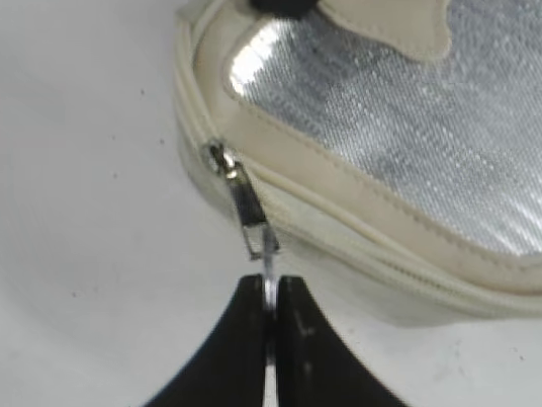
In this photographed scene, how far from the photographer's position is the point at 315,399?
0.237ft

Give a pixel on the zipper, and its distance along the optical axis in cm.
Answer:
(246, 213), 12.8 cm

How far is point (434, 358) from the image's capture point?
0.896 ft

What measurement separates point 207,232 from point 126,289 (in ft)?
0.165

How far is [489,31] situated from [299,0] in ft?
0.194

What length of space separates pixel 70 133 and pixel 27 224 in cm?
5.3

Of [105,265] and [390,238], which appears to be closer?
[390,238]

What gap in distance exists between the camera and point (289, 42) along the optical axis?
14.0 cm

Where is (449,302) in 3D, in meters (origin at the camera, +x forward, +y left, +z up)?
(0.137, -0.048, -0.026)

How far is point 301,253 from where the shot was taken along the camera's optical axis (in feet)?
0.479

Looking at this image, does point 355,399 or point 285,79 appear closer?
point 355,399

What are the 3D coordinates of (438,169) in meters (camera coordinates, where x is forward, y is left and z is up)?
(0.140, -0.047, 0.010)

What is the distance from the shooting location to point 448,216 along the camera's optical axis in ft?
0.452

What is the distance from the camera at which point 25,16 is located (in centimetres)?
27.6

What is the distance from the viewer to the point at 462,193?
0.459 feet

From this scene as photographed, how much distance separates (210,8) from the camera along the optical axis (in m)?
0.133

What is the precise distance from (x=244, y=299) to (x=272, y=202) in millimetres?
33
